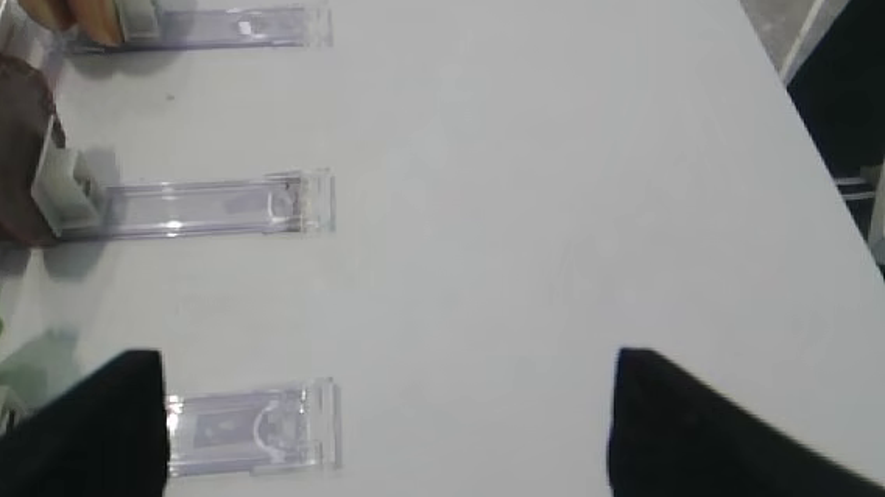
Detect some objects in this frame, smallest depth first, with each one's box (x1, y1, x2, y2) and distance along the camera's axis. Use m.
- clear plastic rail: [167, 379, 343, 477], 0.330 m
- clear plastic rail: [59, 170, 335, 241], 0.406 m
- clear plastic rail: [64, 3, 332, 55], 0.492 m

